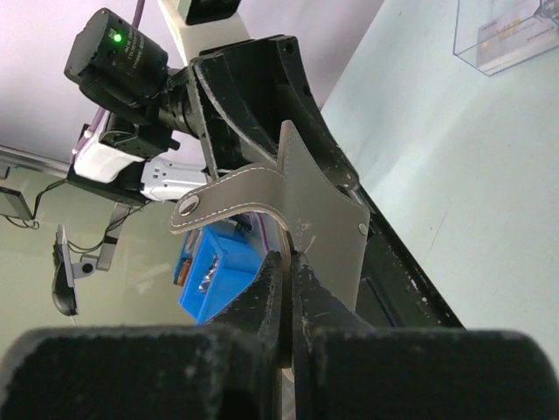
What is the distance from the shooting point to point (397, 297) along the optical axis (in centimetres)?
48.1

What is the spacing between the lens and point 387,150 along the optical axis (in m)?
0.58

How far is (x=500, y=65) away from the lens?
0.42m

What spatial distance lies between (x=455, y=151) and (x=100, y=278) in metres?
1.29

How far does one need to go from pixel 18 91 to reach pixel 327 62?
23.57 inches

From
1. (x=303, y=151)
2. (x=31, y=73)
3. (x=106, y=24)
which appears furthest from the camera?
(x=31, y=73)

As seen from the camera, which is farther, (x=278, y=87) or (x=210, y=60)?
(x=278, y=87)

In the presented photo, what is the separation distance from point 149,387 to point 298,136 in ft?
0.49

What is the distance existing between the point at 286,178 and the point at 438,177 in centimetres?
38.7

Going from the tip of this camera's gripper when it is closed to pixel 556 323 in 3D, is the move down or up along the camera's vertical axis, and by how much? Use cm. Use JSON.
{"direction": "down", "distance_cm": 8.2}

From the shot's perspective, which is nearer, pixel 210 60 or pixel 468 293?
pixel 210 60

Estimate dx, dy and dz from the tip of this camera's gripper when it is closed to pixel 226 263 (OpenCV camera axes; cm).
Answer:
(-11.0, 9.1, 61.6)

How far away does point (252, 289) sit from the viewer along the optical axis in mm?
100

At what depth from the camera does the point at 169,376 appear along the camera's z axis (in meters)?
0.03

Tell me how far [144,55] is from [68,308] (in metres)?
0.59

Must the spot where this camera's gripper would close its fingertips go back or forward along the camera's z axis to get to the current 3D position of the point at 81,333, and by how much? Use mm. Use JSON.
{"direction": "back", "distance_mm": 115}

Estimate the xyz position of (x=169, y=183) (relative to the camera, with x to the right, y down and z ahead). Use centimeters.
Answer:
(-16.5, -4.0, 57.2)

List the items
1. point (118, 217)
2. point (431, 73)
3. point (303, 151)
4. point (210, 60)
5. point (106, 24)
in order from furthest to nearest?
point (118, 217), point (431, 73), point (106, 24), point (210, 60), point (303, 151)

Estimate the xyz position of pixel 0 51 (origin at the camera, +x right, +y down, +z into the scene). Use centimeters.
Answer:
(-48.0, -27.3, 65.5)

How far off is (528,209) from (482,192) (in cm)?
5.7

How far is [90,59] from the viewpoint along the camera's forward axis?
27.3 cm

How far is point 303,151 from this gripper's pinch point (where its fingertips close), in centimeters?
5.0

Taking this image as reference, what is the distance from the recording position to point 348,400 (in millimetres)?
31

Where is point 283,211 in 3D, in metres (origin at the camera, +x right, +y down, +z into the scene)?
(0.001, 0.000, 0.134)

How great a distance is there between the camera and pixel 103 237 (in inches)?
36.01

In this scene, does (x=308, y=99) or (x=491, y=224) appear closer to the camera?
(x=308, y=99)

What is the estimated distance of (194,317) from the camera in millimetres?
914
